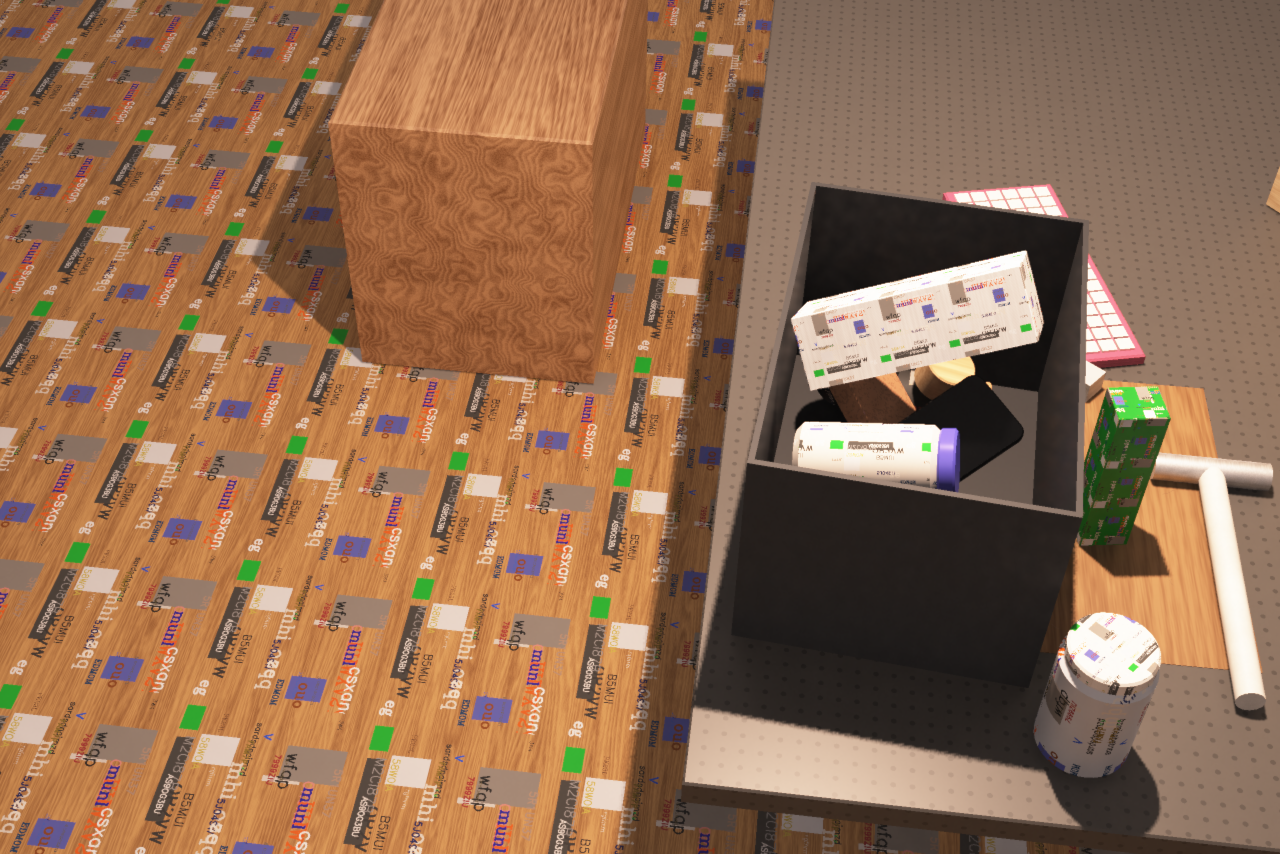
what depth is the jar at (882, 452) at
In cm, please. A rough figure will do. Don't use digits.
One hundred thirty-three centimetres
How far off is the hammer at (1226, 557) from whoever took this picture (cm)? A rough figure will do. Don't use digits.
One hundred forty-five centimetres
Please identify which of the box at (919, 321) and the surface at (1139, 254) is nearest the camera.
The box at (919, 321)
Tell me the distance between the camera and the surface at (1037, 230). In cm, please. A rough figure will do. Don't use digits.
One hundred fifty centimetres
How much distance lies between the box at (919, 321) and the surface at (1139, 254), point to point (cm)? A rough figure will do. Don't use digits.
Fifty-nine centimetres
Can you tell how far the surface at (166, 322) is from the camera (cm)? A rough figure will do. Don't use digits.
Two hundred eighty-three centimetres
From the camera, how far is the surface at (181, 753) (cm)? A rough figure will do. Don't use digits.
Two hundred twenty centimetres
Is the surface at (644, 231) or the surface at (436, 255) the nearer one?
The surface at (436, 255)
